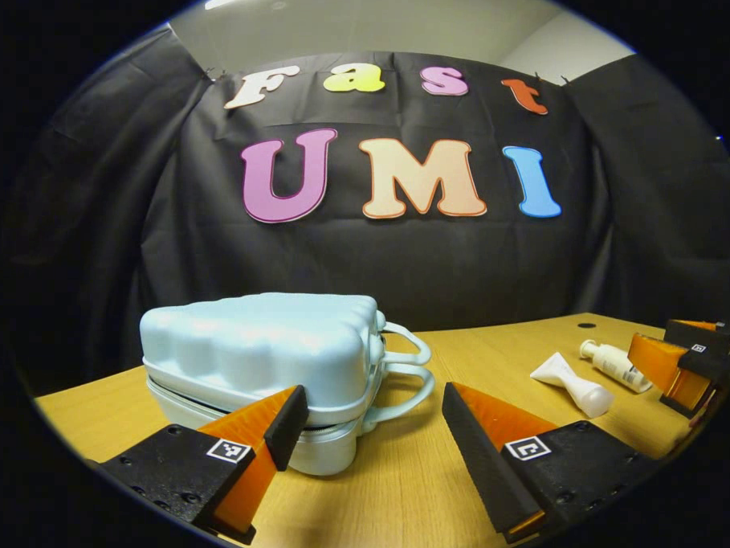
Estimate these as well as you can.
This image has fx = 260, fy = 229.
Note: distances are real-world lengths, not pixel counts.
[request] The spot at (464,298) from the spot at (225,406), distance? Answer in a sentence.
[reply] Between the spot at (464,298) and the spot at (225,406), the distance is 24.8in.
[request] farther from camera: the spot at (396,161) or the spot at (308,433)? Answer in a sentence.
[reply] Checking the spot at (396,161) against the spot at (308,433), the farther from the camera turns out to be the spot at (396,161).
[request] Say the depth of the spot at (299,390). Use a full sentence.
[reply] The distance from the camera to the spot at (299,390) comes out to 5.1in.
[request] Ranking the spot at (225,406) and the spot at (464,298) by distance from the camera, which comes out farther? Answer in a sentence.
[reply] In this photo, of the spot at (225,406) and the spot at (464,298), the more distant one is the spot at (464,298).
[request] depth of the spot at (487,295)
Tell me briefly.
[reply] The spot at (487,295) appears at a camera distance of 25.4in.
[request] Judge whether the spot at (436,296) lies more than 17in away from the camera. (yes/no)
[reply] Yes
